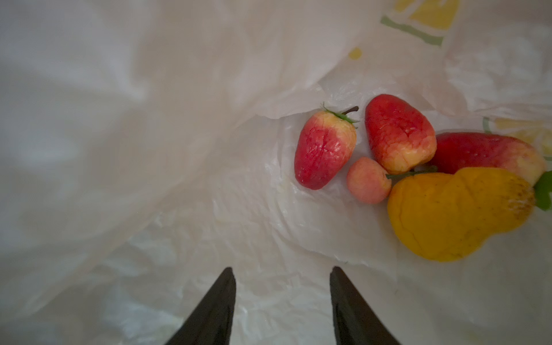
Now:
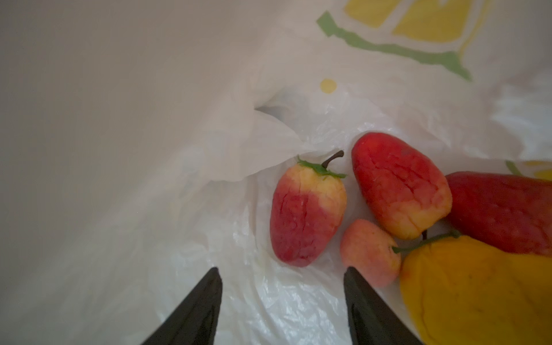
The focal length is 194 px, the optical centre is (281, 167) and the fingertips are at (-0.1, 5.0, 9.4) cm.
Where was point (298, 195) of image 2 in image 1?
[320, 130]
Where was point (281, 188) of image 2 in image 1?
[307, 126]
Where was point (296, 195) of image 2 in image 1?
[319, 129]
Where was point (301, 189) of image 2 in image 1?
[323, 126]
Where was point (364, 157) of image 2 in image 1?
[375, 111]
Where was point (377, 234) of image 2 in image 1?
[376, 165]
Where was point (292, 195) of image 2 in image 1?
[316, 129]
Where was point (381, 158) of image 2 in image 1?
[388, 112]
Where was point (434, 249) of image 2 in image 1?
[416, 176]
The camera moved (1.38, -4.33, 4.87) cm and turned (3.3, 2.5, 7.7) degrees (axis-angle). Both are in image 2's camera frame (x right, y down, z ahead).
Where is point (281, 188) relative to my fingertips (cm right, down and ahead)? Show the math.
Same point in image 1: (307, 126)
Lens distortion: small, but non-square pixels can throw off triangulation
Depth ≈ 14.2 cm
Right of the camera = (x - centre x) * depth / focal length = (281 - 281) * 14.2 / 194 = 0.0 cm
Down from the camera = (y - centre y) * depth / focal length = (188 - 167) * 14.2 / 194 = 1.5 cm
Offset = (right, down, depth) - fingertips = (0.0, 1.5, 14.2) - (-0.1, 5.0, 9.4) = (0.1, -3.5, 4.8) cm
Between the fingers? no
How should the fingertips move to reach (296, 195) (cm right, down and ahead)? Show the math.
Same point in image 1: (319, 129)
Lens distortion: small, but non-square pixels can throw off triangulation
Depth ≈ 13.3 cm
Right of the camera = (x - centre x) * depth / focal length = (296 - 281) * 13.3 / 194 = 1.0 cm
Down from the camera = (y - centre y) * depth / focal length = (195 - 167) * 13.3 / 194 = 1.9 cm
Offset = (right, down, depth) - fingertips = (1.0, 1.9, 13.3) - (-0.1, 5.0, 9.4) = (1.1, -3.1, 3.9) cm
Between the fingers? no
